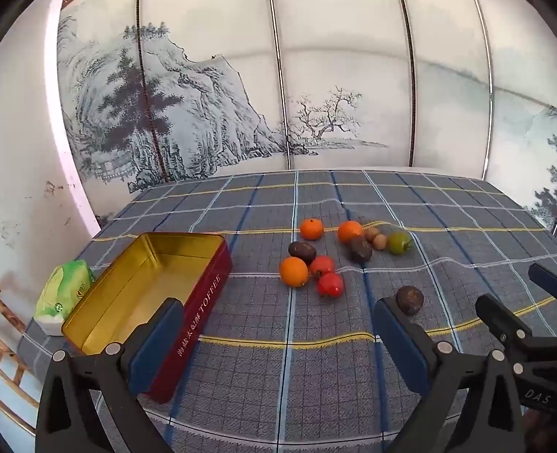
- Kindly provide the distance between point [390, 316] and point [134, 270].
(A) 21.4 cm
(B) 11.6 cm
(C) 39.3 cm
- (C) 39.3 cm
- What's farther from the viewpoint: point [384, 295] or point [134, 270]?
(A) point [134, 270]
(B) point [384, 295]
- (A) point [134, 270]
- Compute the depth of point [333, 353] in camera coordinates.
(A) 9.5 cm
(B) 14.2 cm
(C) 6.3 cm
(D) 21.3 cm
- (D) 21.3 cm
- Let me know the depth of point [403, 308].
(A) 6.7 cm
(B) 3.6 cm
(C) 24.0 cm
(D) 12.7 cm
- (C) 24.0 cm
